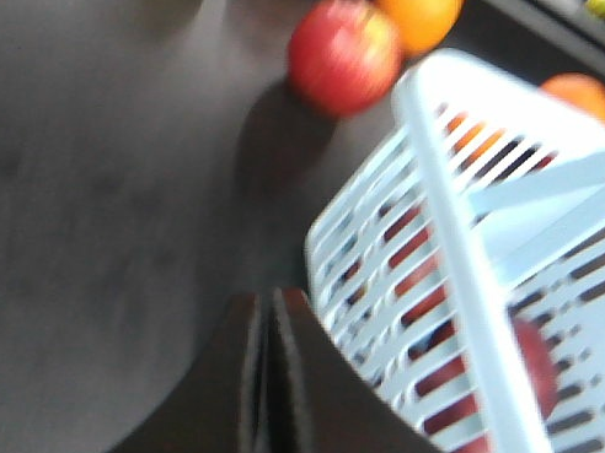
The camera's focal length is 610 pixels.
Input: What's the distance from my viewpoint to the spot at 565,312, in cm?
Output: 42.3 cm
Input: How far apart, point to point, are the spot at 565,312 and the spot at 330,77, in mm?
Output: 234 mm
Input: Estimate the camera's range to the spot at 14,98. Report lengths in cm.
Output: 36.2 cm
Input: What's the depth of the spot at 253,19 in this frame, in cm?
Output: 55.2 cm
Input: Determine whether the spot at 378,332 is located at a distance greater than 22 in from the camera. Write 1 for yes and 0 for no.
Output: 0
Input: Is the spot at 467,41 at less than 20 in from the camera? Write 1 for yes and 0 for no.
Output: 0
